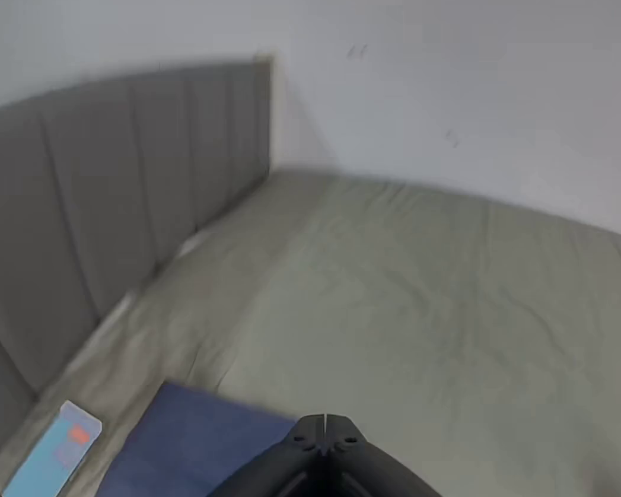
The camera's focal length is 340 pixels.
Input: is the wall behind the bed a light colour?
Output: yes, it's whitish
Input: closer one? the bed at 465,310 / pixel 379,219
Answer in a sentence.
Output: Of the bed at 465,310 and pixel 379,219, the lower depth value goes to the bed at 465,310.
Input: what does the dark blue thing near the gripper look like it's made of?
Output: It looks like it's made of fabric.
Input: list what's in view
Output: bed with sheet, grey headboard, dark blue cloth, light blue flat item, white wall, black gripper
